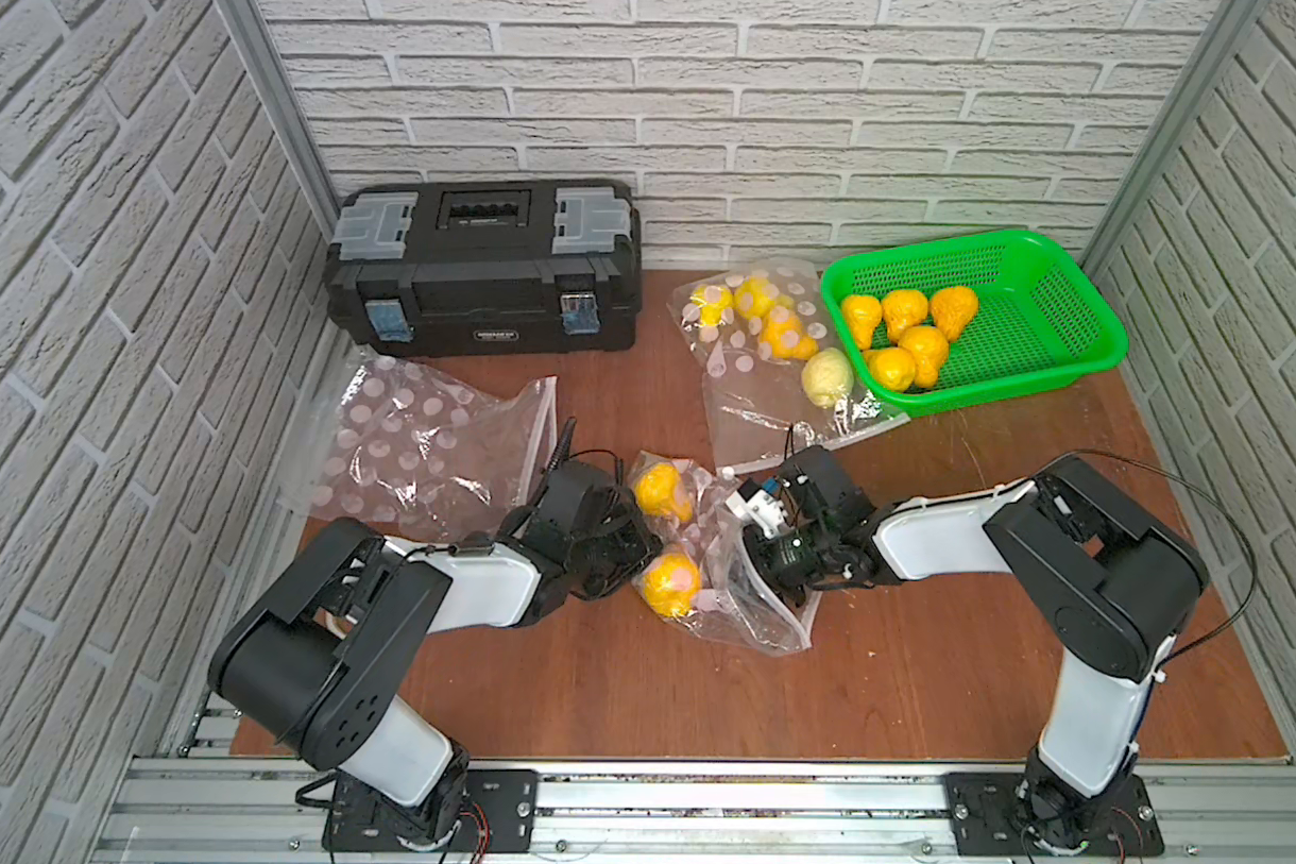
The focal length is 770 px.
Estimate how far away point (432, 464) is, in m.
0.986
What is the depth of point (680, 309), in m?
1.119
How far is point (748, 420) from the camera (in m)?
1.043
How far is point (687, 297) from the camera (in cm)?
111.9
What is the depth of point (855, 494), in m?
0.786
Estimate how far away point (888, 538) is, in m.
0.693
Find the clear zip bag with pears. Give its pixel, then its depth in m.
(752, 332), 1.077 m
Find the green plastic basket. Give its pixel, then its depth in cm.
(993, 315), 116.4 cm
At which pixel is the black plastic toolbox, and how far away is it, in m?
(463, 269), 0.988 m
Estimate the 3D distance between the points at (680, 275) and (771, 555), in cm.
52.7
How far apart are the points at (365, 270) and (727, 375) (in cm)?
49.7
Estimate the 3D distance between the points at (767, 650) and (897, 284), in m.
0.585
